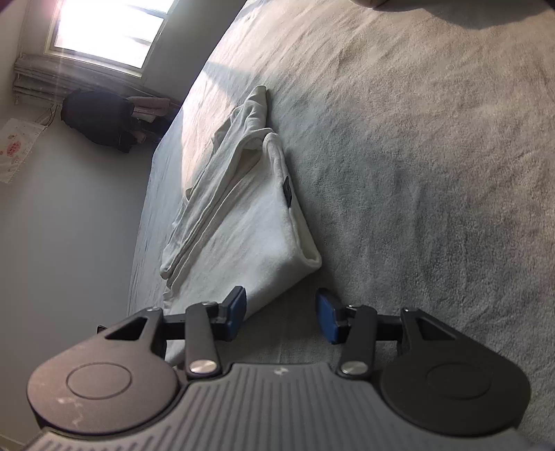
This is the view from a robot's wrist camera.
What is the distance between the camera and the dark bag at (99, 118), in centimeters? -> 192.0 centimeters
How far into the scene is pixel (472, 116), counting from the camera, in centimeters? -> 9.3 centimeters
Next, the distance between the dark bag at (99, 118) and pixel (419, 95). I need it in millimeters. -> 2784 millimeters
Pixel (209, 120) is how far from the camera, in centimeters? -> 56.2 centimeters
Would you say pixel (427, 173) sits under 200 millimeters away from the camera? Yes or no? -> Yes
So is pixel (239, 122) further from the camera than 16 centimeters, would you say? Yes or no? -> Yes
